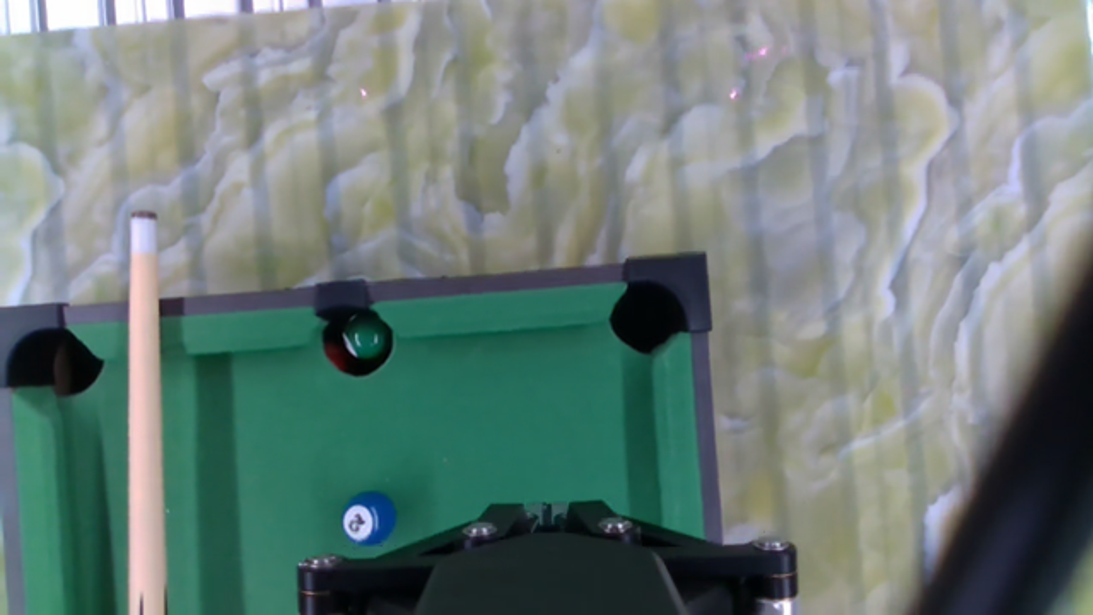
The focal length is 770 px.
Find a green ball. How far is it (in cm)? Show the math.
Pixel: (366, 335)
Edges: (344, 338), (390, 338)
Size in the image = 390 − 344 = 46 px
Physical size ≈ 2.3 cm
Distance = focal length × physical size ÷ size in the image = 770 × 2.3 ÷ 46 = 38.5 cm
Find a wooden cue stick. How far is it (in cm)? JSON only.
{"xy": [146, 386], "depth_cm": 34.9}
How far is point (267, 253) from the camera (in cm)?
43.3
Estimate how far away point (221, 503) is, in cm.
37.8
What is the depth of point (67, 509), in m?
0.371
